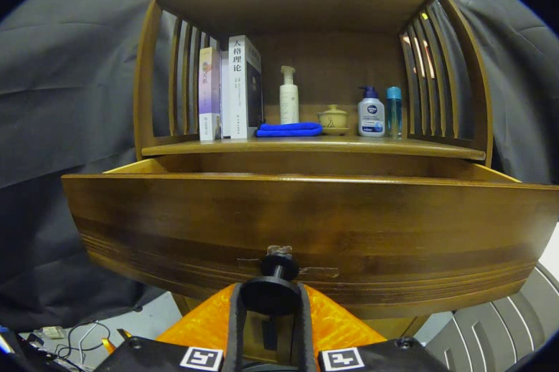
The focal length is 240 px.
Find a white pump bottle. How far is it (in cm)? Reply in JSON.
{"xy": [289, 97], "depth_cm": 49.9}
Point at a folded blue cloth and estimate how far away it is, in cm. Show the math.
Position in the image: (289, 130)
Edges: (256, 131), (322, 129)
Size in the image = √((322 − 256)² + (131 − 129)²) = 66 px
Physical size ≈ 13.8 cm
Depth = focal length × physical size ÷ size in the image = 240 × 13.8 ÷ 66 = 50.2 cm
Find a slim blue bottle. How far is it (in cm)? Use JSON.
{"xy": [394, 110], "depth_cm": 47.3}
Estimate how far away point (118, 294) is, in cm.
83.0
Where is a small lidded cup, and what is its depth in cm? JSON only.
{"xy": [334, 119], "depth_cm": 50.5}
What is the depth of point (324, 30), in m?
0.50
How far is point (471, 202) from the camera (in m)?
0.12
